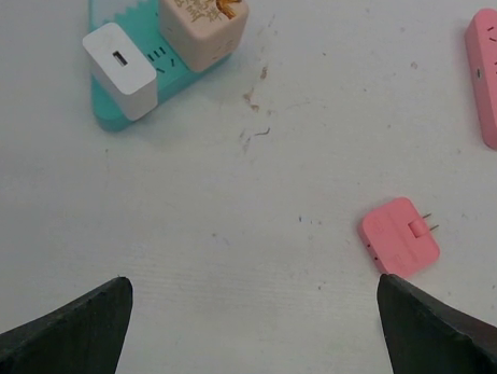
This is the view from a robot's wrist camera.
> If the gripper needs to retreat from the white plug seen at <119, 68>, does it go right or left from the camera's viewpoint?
Right.
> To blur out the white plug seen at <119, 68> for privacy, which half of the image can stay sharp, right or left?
Right.
